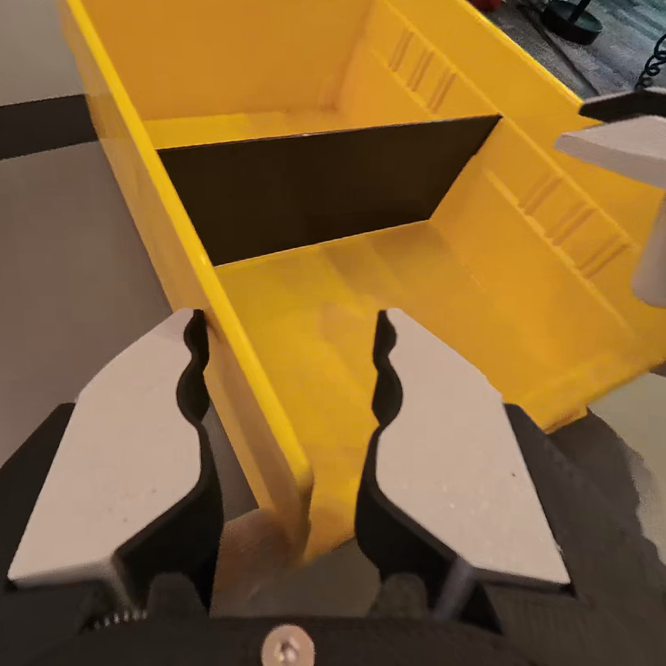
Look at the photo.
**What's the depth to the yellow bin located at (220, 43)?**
10.6 inches

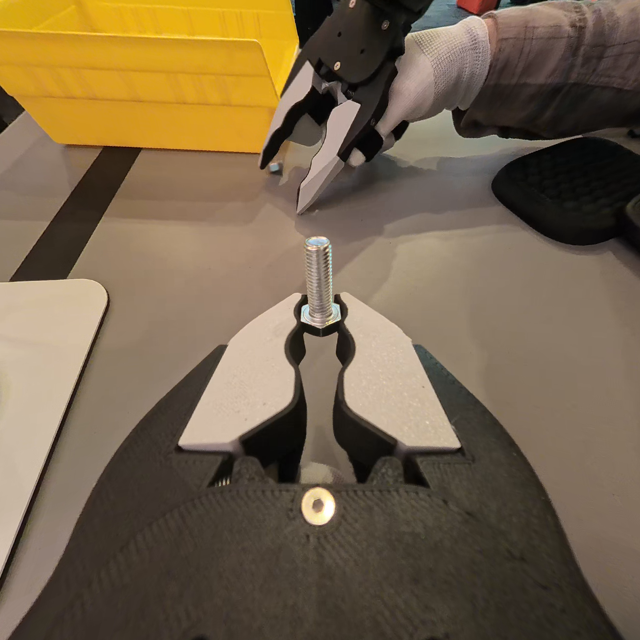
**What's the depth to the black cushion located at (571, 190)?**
10.6 inches

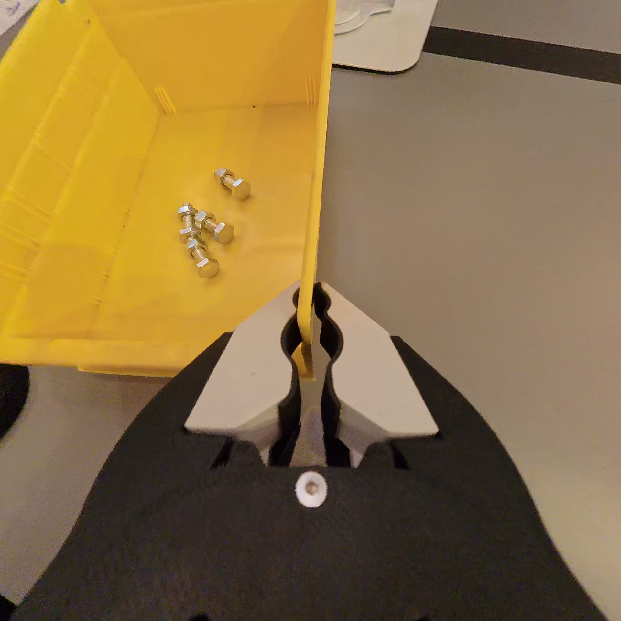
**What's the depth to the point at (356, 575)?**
1.6 inches

